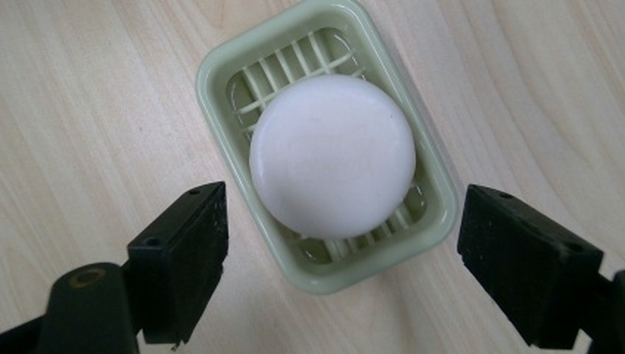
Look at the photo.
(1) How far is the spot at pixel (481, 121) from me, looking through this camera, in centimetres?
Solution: 16.6
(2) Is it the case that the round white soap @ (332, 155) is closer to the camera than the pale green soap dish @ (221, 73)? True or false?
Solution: true
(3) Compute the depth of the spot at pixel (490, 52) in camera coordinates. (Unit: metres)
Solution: 0.165
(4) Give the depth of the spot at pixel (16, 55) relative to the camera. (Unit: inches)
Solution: 7.2
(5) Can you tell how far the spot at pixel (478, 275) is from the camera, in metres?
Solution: 0.089
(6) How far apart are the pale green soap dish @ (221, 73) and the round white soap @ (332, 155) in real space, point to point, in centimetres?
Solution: 6.6
